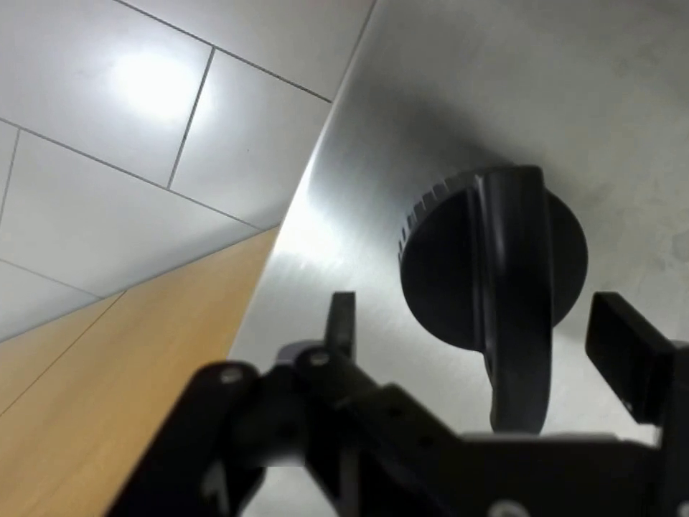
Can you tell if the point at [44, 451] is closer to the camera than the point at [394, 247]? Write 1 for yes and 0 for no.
0
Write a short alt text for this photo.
A gripper's jaws positioned on either side of a black control knob.
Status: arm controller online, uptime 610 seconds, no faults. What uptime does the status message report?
The reported uptime is 610 seconds.
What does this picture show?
A black knob with a raised grip sits on a brushed metal surface between the dark jaws of a gripper, with pale tiles and a wood-coloured panel off to the left.
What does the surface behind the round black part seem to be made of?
Brushed metal, perhaps stainless steel
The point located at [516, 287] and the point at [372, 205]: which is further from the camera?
the point at [372, 205]
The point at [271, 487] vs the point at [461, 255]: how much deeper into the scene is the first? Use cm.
9.8 cm
